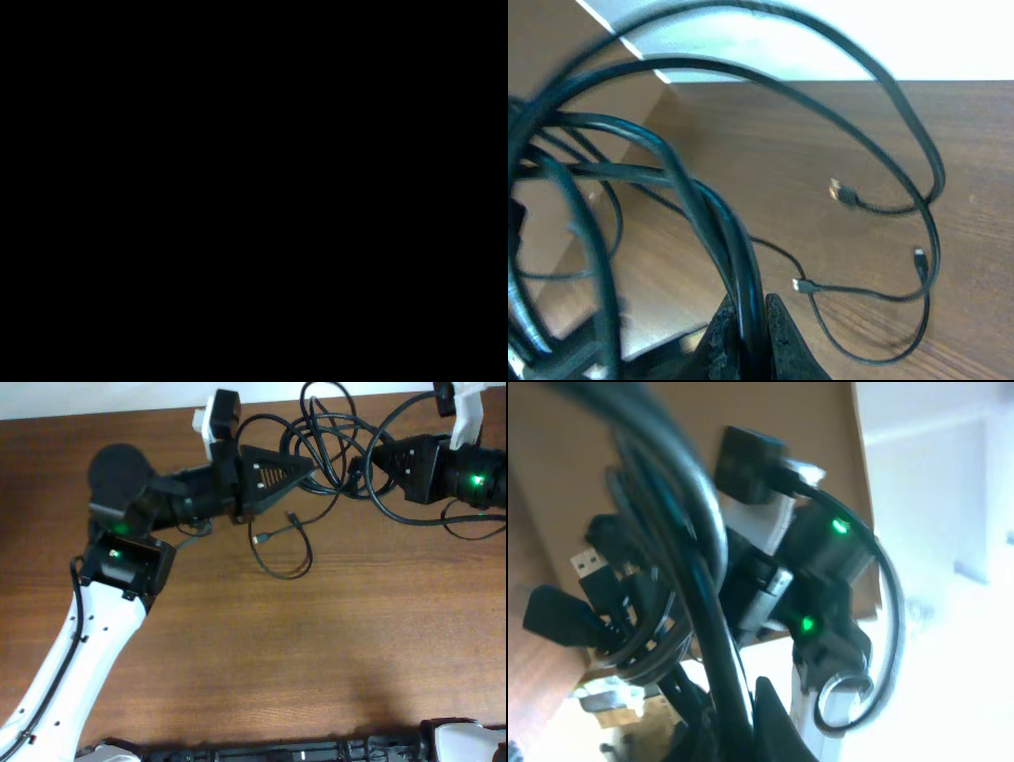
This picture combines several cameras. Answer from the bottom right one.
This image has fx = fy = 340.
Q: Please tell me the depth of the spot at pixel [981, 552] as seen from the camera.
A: Its depth is about 2456 millimeters.
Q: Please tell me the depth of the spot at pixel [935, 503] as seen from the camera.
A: Its depth is about 2315 millimeters.
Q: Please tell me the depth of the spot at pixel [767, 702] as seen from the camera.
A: Its depth is about 76 millimeters.
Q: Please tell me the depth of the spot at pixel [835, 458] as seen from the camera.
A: Its depth is about 826 millimeters.
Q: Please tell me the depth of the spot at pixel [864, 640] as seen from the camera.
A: Its depth is about 311 millimeters.
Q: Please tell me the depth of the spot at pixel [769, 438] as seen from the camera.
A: Its depth is about 219 millimeters.
